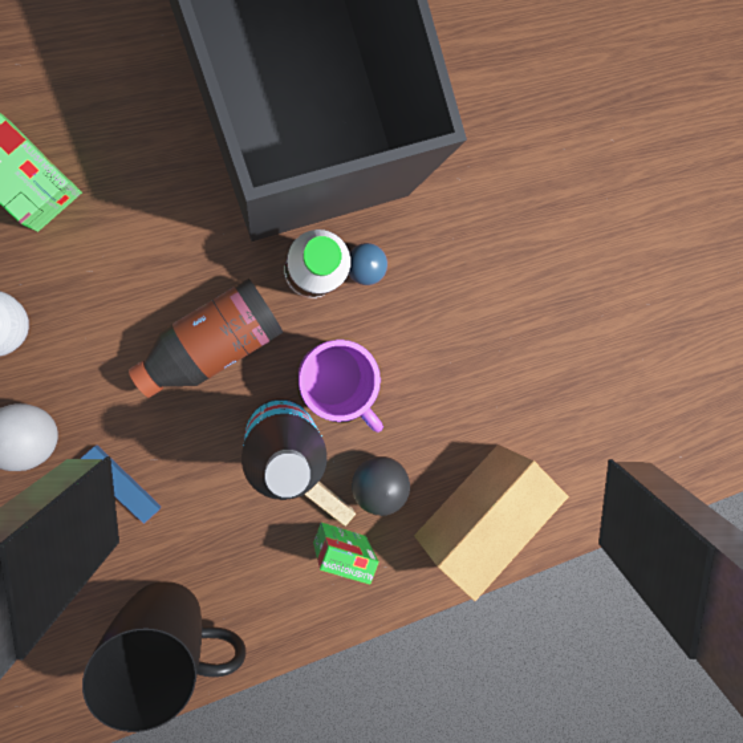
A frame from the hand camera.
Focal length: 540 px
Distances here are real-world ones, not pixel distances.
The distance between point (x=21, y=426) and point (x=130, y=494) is 4 inches.
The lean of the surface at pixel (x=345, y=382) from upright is 90°.
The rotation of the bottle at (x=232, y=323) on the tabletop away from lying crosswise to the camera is 32°.
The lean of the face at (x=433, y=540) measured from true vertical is 0°.
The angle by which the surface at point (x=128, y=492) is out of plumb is 89°.
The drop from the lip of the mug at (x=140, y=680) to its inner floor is 4 inches.
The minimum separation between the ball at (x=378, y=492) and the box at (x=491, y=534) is 2 inches.
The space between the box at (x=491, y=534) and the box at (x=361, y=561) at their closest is 2 inches.
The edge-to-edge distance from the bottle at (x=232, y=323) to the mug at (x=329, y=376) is 1 inch.
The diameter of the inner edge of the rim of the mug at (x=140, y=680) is 3 inches.
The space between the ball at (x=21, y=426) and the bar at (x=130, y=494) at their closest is 1 inch.
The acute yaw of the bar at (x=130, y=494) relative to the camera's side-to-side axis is 48°.
